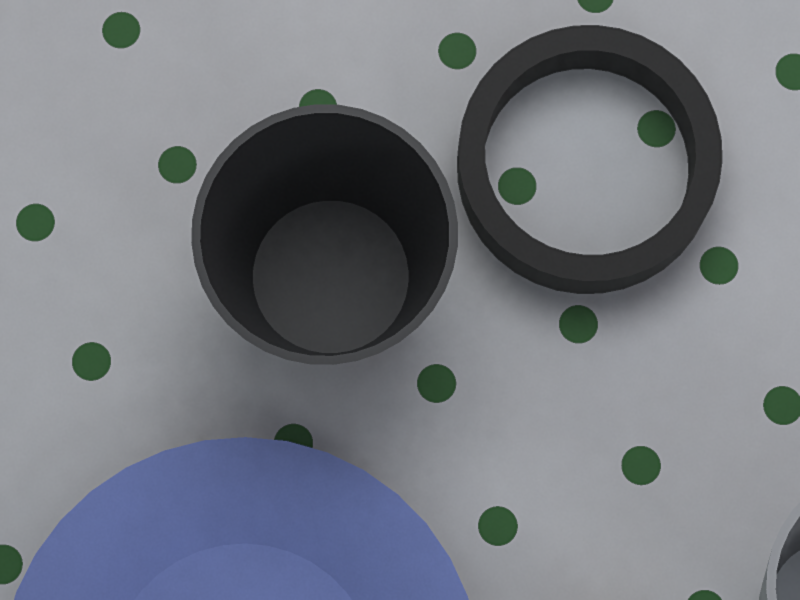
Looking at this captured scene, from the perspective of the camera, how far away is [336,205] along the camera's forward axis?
89.6 cm

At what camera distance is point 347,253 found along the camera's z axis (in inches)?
35.13

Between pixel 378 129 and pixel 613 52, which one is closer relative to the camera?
pixel 378 129

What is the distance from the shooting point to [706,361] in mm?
889

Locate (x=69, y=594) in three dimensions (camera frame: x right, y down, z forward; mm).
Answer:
(-116, 104, 861)

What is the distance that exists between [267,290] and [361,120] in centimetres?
9.0

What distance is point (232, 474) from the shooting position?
868 millimetres

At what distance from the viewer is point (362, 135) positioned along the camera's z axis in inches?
33.07

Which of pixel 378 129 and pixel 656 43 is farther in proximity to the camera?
pixel 656 43

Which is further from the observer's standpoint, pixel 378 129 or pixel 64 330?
pixel 64 330

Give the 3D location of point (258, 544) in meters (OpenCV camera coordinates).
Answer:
(-0.051, 0.087, 0.872)

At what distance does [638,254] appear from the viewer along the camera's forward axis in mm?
872

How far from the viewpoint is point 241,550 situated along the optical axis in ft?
2.86

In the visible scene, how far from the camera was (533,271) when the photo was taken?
2.877 feet

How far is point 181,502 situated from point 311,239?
108 mm

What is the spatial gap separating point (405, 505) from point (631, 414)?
0.296 ft

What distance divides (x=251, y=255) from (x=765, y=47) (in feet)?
0.68
